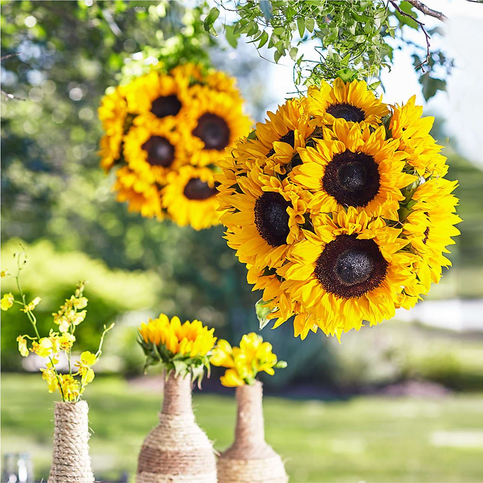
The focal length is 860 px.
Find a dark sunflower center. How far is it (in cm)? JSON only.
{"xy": [350, 266], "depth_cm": 100.3}
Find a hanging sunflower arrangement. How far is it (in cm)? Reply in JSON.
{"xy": [339, 208], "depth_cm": 99.7}
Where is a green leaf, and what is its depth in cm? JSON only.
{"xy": [262, 313], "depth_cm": 108.8}
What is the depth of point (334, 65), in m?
1.104
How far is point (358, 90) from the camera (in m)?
1.054
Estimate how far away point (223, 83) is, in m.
1.591
